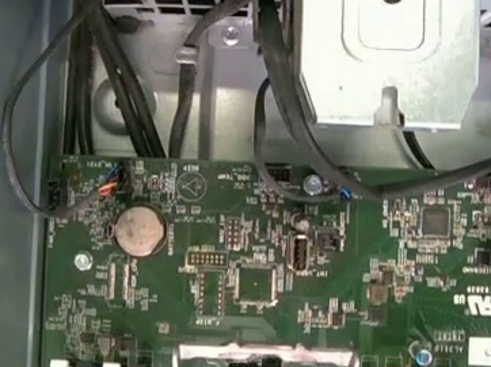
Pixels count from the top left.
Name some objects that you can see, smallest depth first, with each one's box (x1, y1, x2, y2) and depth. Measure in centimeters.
1. black cable: [1, 7, 100, 219]; 21.2 cm
2. black cable: [403, 131, 435, 171]; 22.7 cm
3. black cable: [254, 79, 340, 203]; 23.0 cm
4. black cable: [168, 64, 197, 158]; 24.0 cm

